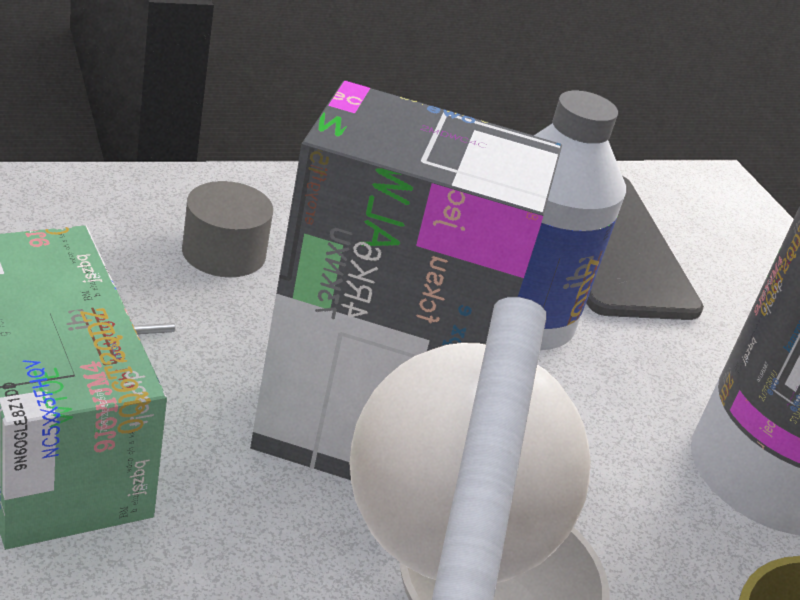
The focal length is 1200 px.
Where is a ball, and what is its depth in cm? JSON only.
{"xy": [429, 453], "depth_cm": 25.9}
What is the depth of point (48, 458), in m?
0.456
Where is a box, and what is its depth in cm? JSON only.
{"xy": [390, 258], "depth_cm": 47.2}
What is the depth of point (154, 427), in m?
0.471
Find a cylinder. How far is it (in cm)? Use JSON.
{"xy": [227, 228], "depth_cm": 62.8}
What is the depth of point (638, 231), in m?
0.755
